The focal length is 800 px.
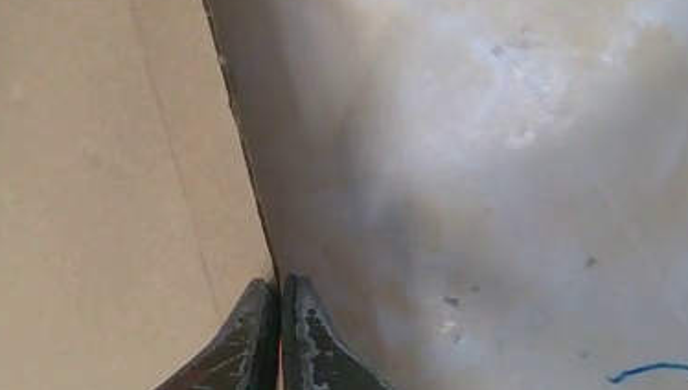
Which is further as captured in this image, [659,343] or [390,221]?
[390,221]

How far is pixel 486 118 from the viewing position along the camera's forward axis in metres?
0.149

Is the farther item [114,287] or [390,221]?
[114,287]

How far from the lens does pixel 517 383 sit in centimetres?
15.9

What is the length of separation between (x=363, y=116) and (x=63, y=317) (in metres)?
0.100

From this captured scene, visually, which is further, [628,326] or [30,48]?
[30,48]

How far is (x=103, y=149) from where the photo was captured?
18.2 centimetres

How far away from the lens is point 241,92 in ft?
0.572

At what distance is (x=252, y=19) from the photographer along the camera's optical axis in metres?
0.168

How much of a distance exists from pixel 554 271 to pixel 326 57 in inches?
2.41

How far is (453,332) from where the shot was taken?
0.535 ft

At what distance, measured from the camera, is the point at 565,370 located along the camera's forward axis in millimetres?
154

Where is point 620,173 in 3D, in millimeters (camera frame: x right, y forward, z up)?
(48, 140, 4)

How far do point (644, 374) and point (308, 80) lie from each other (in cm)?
8.6

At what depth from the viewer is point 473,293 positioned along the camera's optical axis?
0.521 feet

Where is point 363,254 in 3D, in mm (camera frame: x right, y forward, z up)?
(4, 169, -13)

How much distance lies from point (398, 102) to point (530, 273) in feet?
0.136

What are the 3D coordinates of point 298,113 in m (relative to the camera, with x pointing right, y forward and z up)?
(-0.010, 0.168, 0.017)

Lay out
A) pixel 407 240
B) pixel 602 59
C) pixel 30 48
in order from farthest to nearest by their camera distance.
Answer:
pixel 30 48
pixel 407 240
pixel 602 59

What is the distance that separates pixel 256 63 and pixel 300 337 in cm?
7.8

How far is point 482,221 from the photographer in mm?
154

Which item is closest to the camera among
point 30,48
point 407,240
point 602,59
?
point 602,59

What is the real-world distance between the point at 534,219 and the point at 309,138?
0.049m
